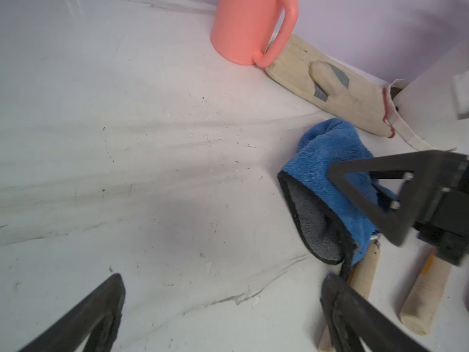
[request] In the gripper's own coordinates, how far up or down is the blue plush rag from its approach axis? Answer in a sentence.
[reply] The end-effector-frame vertical offset from the gripper line to the blue plush rag comes out to 1.6 centimetres up.
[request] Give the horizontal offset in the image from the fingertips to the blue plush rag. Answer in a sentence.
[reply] Laterally, the blue plush rag lies away from the gripper tips by 11.7 centimetres right.
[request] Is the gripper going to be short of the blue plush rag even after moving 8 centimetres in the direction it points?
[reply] Yes
